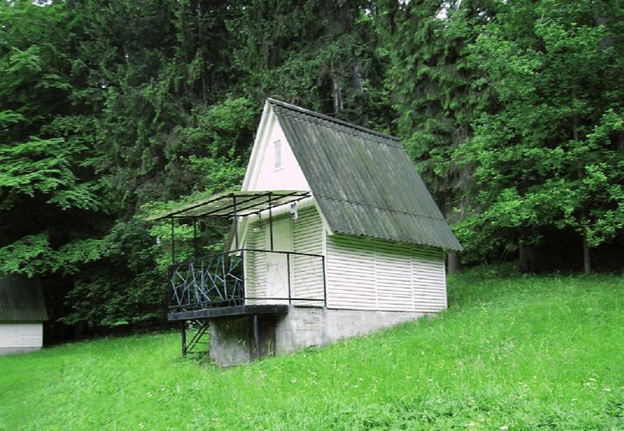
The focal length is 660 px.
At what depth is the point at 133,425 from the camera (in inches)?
407

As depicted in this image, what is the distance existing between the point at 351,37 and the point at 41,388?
56.7ft

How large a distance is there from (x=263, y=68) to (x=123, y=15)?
23.9 feet

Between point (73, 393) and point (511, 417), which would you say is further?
point (73, 393)

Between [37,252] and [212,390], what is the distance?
60.2ft

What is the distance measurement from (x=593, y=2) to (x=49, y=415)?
1739 cm

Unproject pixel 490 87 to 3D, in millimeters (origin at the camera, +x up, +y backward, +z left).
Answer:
(4317, -22188, -6011)

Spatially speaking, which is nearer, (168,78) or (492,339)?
(492,339)

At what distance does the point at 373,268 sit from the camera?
16688 millimetres

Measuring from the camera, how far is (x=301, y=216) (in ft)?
55.0

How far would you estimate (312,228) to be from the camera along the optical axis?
1644cm

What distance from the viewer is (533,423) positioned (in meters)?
7.36

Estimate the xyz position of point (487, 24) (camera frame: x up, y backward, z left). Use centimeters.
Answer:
(601, -2072, -553)

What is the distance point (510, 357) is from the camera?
1069cm

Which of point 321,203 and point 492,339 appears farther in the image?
point 321,203

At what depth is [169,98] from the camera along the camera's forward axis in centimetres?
2783

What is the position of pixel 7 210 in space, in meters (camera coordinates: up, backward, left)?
(0.22, -29.56, 13.70)

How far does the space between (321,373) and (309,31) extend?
65.1 feet

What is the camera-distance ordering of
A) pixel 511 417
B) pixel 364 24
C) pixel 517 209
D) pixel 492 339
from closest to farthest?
pixel 511 417
pixel 492 339
pixel 517 209
pixel 364 24

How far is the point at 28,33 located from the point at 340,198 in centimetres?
2092

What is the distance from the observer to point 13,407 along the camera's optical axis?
14.5m

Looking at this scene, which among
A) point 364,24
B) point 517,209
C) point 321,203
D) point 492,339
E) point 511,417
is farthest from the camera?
point 364,24

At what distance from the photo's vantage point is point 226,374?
12.8m
